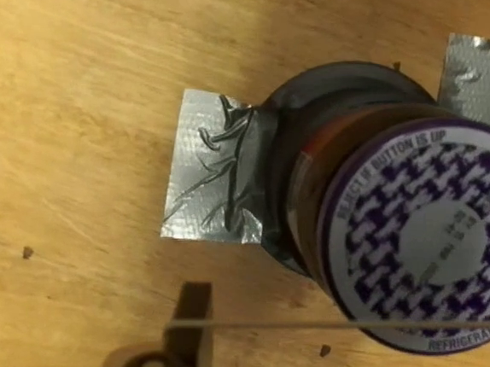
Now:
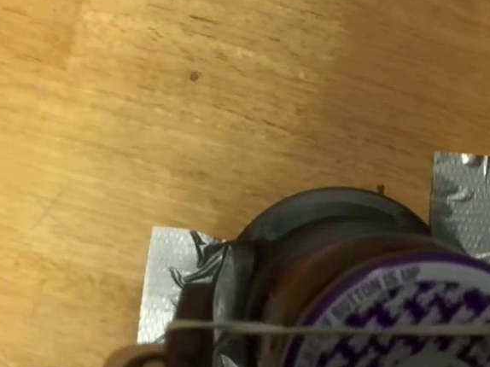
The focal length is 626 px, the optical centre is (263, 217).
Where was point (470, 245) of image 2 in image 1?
[472, 123]
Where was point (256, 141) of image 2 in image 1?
[285, 12]
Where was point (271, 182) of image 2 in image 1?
[297, 53]
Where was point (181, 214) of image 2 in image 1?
[211, 79]
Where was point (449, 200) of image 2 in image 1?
[458, 80]
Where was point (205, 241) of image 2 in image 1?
[232, 106]
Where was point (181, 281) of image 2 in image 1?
[209, 141]
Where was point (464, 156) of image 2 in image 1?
[476, 39]
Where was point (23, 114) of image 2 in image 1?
out of view
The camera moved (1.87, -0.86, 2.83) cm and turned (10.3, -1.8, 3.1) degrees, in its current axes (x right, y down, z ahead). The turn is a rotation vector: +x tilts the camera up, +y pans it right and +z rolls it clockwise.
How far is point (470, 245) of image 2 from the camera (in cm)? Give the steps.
Same point in image 1: (472, 123)
Lens distortion: small
Without the rotation = (472, 123) rotated by (-10.3, 1.8, -3.1) degrees = (489, 224)
Shift in y = 224 - 245 = -21 px
Pixels from centre = 224 - 217 = 7 px
Depth = (focal length × move down - pixels from centre × move ahead) / shift = (626 × (-0.86) - 7 × 2.83) / (-21) = (-538.36 - 19.81) / (-21) = -558.17 / (-21) = 26.6 cm
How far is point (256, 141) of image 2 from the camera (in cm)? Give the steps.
Same point in image 1: (285, 12)
Lens distortion: small
Without the rotation = (285, 12) rotated by (-10.3, 1.8, -3.1) degrees = (296, 129)
Shift in x = 296 - 256 = 40 px
Pixels from centre = 296 - 263 = 33 px
Depth = (focal length × move right - pixels from centre × move ahead) / shift = (626 × 1.87 - 33 × 2.83) / 40 = (1170.62 - 93.39) / 40 = 1077.23 / 40 = 26.9 cm
